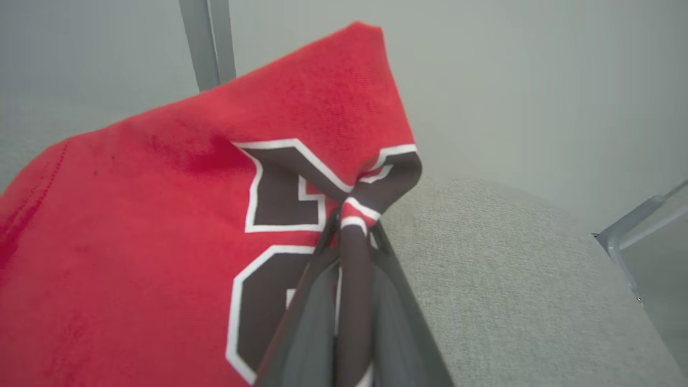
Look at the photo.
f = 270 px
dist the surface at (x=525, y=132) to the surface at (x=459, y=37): 237 mm
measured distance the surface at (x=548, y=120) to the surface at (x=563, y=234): 344 mm
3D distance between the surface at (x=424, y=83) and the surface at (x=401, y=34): 89 mm
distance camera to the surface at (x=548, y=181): 590 mm
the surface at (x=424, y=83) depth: 453 mm
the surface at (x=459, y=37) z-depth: 399 mm
